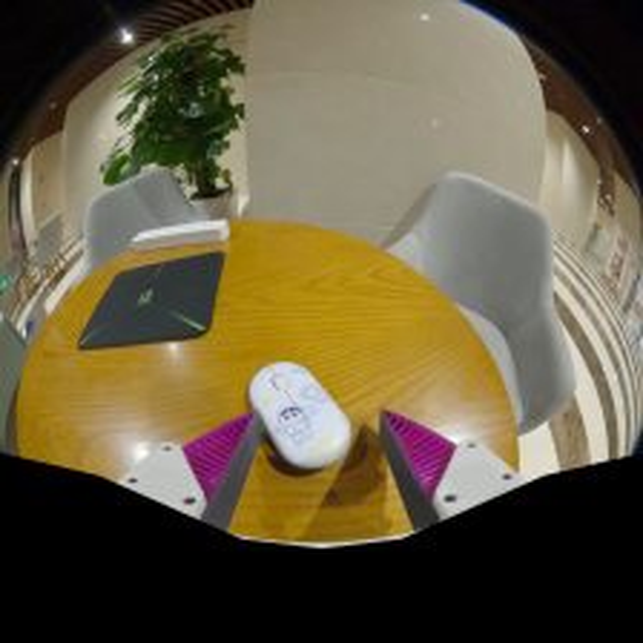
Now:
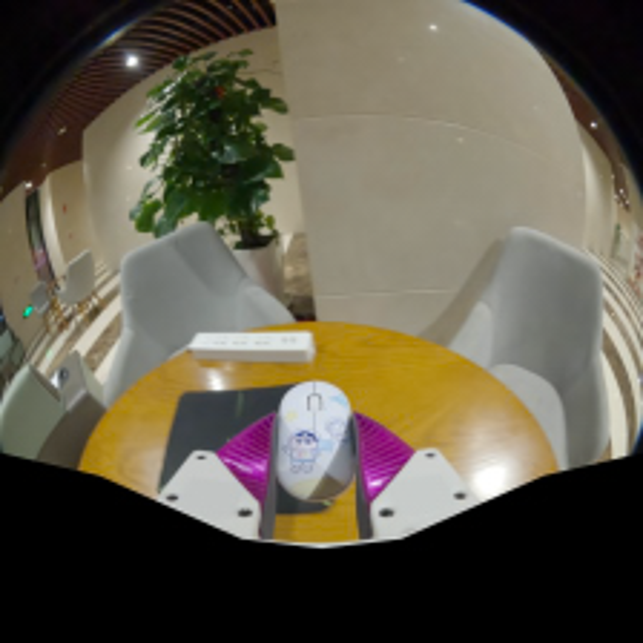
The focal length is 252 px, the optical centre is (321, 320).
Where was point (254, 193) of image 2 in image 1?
[211, 143]
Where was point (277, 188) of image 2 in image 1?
[239, 150]
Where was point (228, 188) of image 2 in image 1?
[189, 141]
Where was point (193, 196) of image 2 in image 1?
[157, 147]
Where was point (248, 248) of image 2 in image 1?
[203, 198]
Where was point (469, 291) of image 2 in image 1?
[404, 230]
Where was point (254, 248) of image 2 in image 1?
[208, 198]
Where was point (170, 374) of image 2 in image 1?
[113, 266]
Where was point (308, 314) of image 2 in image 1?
hidden
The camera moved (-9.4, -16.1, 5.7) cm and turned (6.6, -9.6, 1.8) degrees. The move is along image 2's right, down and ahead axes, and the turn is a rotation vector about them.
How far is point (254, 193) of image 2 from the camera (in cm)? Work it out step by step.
Same point in image 1: (211, 143)
Lens distortion: too large to triangulate
Depth by eye ≈ 107.3 cm
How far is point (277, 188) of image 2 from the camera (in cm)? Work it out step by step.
Same point in image 1: (239, 150)
Lens distortion: too large to triangulate
Depth by eye ≈ 304.6 cm
